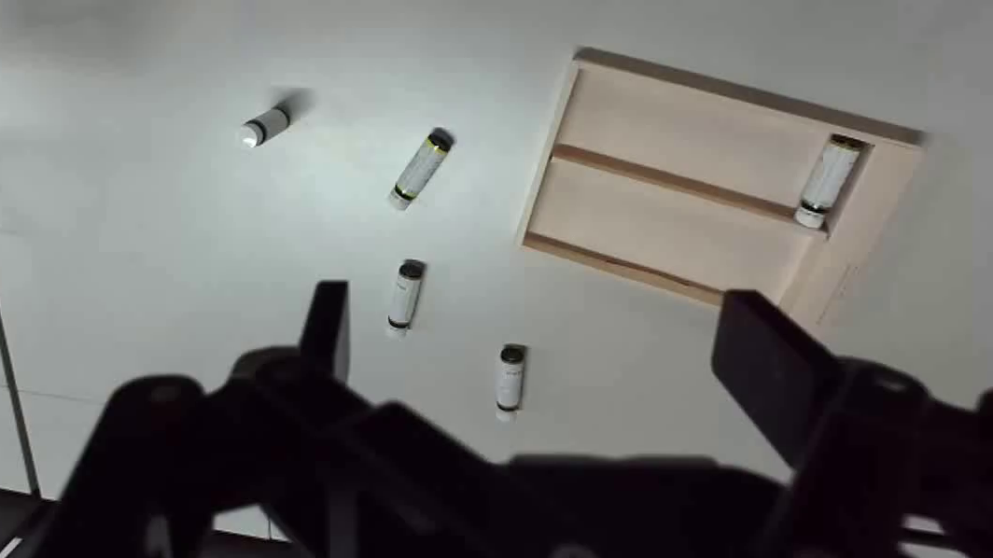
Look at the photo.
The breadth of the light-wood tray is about 19.5 cm.
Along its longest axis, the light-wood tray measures 28.7 cm.
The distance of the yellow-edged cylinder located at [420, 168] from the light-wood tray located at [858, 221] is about 37.5 cm.
